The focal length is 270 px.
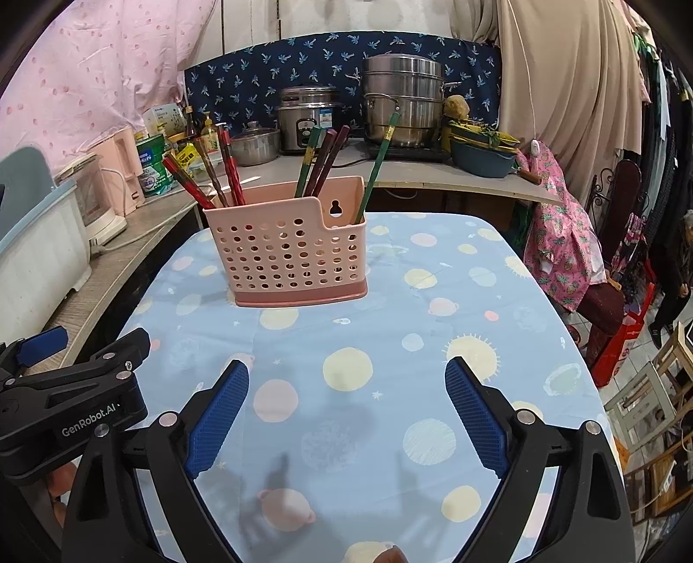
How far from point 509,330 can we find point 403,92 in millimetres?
732

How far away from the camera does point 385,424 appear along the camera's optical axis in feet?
0.742

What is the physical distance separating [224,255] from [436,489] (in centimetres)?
33.7

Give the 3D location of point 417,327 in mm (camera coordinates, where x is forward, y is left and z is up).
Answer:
(312, -83, -44)

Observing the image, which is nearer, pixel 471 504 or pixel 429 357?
pixel 471 504

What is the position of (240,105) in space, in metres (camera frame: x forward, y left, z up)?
(0.950, 0.497, 0.854)

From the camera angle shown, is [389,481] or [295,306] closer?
[389,481]

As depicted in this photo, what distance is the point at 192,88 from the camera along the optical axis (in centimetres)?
83.1

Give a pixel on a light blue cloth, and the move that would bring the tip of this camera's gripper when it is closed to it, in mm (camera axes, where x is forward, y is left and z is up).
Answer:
[390, 328], offset (184, -48, -9)

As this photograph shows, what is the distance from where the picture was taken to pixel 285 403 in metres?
0.245

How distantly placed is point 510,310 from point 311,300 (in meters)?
0.273

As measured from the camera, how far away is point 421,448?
8.07 inches

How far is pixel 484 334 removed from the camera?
0.967ft

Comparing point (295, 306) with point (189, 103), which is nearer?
point (295, 306)

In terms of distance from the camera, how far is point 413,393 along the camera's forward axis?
24.8 cm

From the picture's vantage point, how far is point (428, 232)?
48.4 cm

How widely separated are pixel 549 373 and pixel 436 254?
259 mm

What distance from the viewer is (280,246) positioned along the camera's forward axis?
0.294 m
